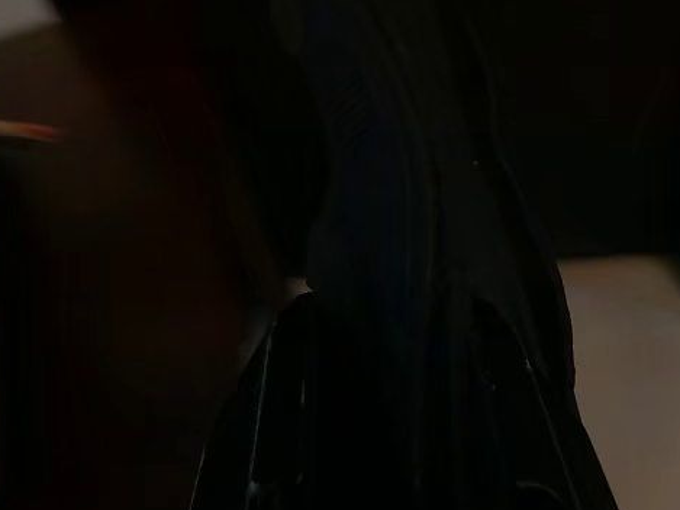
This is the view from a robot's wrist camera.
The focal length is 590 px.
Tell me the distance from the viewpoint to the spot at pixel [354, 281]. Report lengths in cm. 9.2 cm
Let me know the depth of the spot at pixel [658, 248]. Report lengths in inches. 36.4 in
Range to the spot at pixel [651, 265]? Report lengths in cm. 98.4 cm
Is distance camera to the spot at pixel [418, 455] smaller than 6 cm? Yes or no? No
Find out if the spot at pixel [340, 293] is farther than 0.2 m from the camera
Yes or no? No
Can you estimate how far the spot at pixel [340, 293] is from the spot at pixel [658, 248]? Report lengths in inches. 38.2 in
